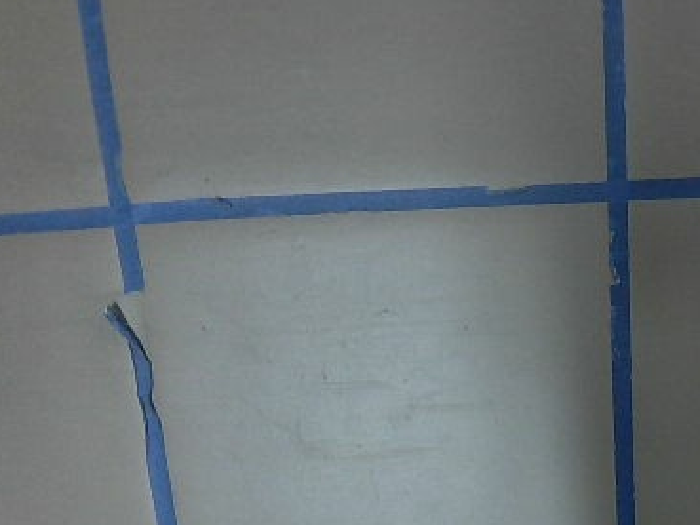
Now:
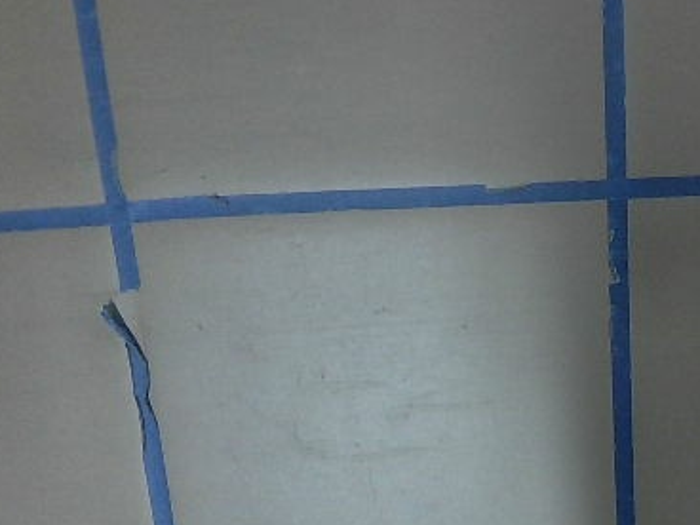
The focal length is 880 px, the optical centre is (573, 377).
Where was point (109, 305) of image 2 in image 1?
[113, 306]
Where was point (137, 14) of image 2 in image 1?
[141, 17]
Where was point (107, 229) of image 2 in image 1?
[111, 231]
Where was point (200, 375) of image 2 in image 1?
[203, 376]
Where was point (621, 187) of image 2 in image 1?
[621, 189]
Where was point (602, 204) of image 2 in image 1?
[602, 206]
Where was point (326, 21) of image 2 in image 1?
[328, 25]
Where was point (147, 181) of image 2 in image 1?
[151, 183]
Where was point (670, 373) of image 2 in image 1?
[670, 374]
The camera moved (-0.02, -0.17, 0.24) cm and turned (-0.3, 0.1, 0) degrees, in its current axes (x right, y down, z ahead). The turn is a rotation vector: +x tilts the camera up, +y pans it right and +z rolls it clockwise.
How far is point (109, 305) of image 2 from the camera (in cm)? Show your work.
Same point in image 1: (113, 306)
Lens distortion: small
With the camera's turn undone = (113, 306) rotated by (0.3, -0.1, 0) degrees = (111, 301)
Shift in y = 301 - 305 = -4 px, too small to triangulate
Depth ≈ 43.5 cm
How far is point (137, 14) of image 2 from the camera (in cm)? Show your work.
Same point in image 1: (141, 17)
Lens distortion: small
With the camera's turn undone = (141, 17) rotated by (0.3, -0.1, 0) degrees = (138, 11)
Shift in y = 11 - 14 = -3 px, too small to triangulate
Depth ≈ 40.6 cm
